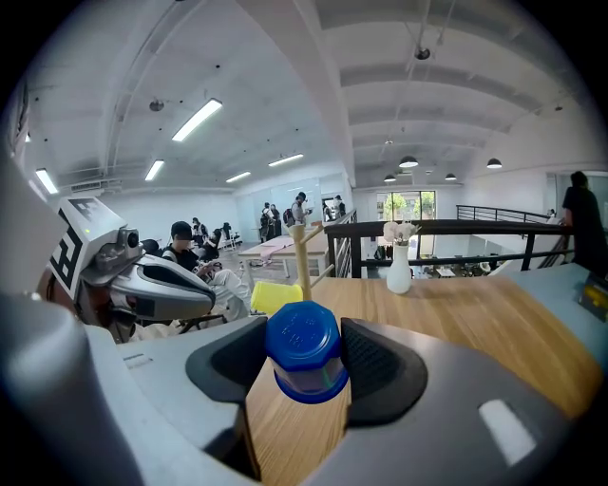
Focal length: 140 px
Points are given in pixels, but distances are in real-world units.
<question>need distance the spot at (400,269) to the spot at (217,154)
No need to be exact. Write numbers in words.</question>
<answer>Nineteen feet</answer>
<question>What is the direct line distance between the blue cup at (305,353) and the spot at (287,200)? No need to be exact. Write numbers in words. Answer n/a if you can't see it.</question>
<answer>Nineteen feet</answer>
